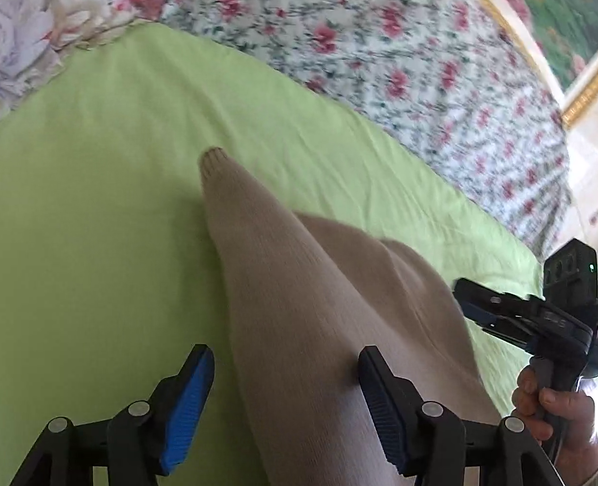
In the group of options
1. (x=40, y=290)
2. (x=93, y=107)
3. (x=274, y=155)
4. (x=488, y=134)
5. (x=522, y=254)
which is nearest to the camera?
(x=40, y=290)

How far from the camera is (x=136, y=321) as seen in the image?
153mm

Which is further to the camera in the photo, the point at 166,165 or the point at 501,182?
the point at 501,182

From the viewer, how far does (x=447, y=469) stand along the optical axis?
4.6 centimetres

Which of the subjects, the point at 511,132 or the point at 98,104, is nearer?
the point at 98,104

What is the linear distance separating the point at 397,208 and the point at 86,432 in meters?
0.410

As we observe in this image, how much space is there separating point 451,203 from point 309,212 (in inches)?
14.90

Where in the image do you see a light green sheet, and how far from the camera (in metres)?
(50, 248), 0.144 metres

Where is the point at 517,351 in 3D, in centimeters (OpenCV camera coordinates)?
(39.8, 18.3, 40.4)

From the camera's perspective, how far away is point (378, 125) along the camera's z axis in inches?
18.89

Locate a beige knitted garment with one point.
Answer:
(316, 316)

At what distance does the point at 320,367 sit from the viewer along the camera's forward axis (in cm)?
11.2

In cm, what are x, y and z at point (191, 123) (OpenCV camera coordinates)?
(-10.5, -12.1, 26.6)

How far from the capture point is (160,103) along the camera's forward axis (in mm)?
254

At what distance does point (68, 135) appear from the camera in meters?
0.182

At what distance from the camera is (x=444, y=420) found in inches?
2.45

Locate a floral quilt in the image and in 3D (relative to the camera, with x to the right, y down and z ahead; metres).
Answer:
[388,35], at (0.134, -0.311, 0.350)

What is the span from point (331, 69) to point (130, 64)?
290mm

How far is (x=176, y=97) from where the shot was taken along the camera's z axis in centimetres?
27.0

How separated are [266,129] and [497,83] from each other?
1.602 feet
